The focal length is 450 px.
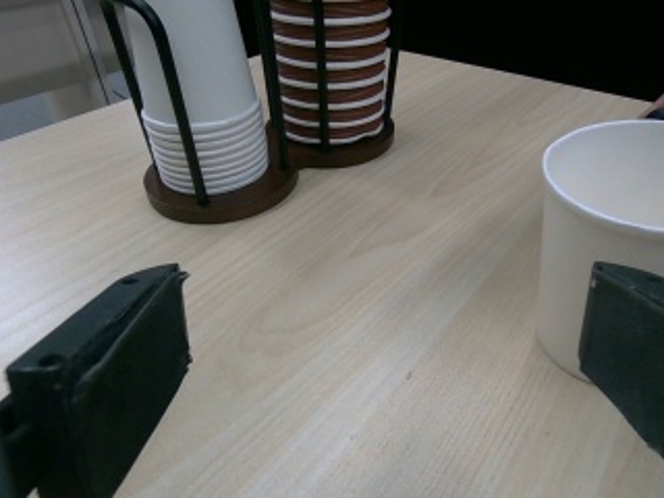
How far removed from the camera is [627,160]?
0.590 feet

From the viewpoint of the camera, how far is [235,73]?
0.267 meters

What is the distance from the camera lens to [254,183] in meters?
0.304

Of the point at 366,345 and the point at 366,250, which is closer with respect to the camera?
the point at 366,345

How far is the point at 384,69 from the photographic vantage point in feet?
1.094

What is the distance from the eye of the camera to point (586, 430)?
175 millimetres

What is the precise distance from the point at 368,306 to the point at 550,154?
0.112m

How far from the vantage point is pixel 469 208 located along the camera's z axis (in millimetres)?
296

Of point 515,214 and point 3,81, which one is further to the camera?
point 3,81

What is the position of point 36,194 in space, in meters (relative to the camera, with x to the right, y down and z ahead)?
(-0.211, -0.039, 0.328)

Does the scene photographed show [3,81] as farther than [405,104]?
Yes

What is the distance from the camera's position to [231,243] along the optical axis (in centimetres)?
27.5

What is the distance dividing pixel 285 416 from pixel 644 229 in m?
0.146

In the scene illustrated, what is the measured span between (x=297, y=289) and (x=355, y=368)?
2.32 inches

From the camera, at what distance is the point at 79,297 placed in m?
0.244

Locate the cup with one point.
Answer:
(656, 229)

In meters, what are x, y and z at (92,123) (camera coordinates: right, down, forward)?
(-0.221, -0.116, 0.423)

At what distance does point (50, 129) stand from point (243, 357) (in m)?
0.335
